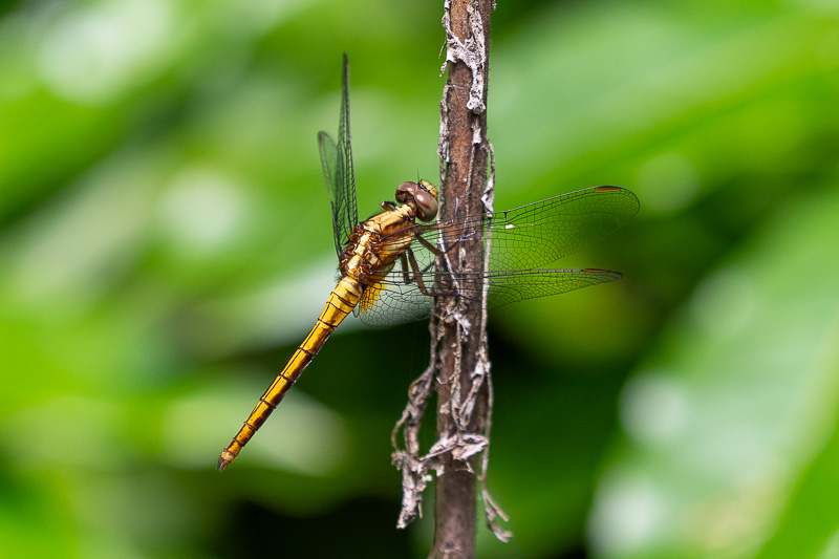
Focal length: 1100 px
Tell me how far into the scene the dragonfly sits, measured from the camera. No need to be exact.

approx. 12 centimeters

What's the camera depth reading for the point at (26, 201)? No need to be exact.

approx. 17 centimeters

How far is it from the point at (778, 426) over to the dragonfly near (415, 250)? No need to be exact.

approx. 4 centimeters

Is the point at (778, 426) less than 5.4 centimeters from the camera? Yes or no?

no

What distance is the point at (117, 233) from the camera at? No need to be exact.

approx. 17 centimeters

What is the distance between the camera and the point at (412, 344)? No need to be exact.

approx. 15 centimeters

